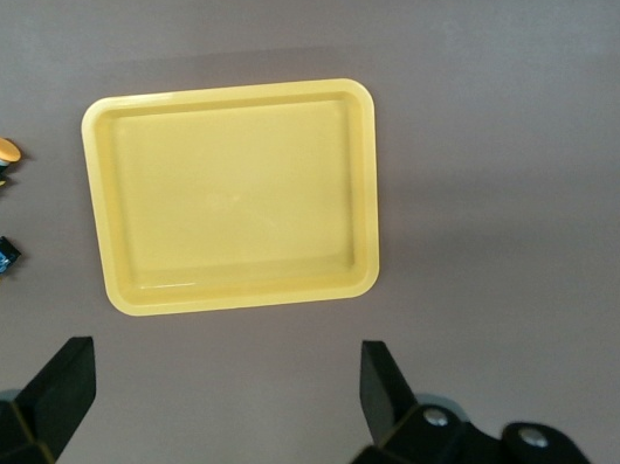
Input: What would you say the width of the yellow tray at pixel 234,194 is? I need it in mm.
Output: 335 millimetres or so.
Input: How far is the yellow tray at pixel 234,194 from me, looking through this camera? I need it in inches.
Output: Looks like 22.0 inches.
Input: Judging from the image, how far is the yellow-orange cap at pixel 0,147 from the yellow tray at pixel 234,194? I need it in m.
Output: It's about 0.277 metres.
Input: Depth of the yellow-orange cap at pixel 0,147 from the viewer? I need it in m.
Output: About 0.520 metres.
